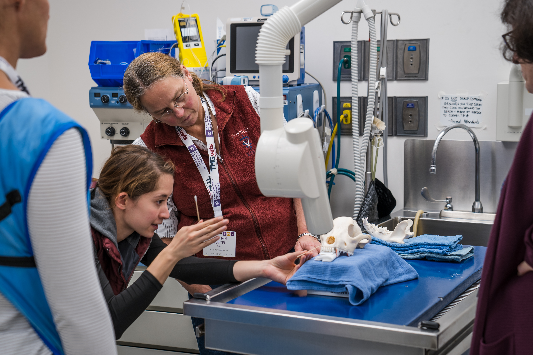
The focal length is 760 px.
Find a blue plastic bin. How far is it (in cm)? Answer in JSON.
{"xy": [121, 57], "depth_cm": 326.6}
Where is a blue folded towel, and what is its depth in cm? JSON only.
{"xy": [354, 273], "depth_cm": 199.4}
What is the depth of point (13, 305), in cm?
161.5
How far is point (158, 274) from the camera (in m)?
2.023
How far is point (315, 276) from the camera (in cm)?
202.4
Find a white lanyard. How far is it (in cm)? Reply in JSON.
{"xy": [200, 164], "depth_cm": 239.7}
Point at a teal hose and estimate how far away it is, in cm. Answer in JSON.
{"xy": [338, 158], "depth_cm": 331.9}
